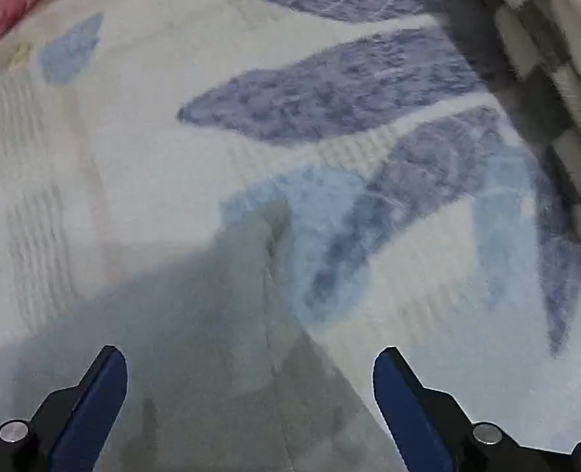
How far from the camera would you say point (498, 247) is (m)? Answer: 0.219 m
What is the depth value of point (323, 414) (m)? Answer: 0.199 m
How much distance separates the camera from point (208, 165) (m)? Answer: 0.236 m
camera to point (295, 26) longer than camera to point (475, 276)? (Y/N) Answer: Y
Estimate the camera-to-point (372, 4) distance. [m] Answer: 0.259 m
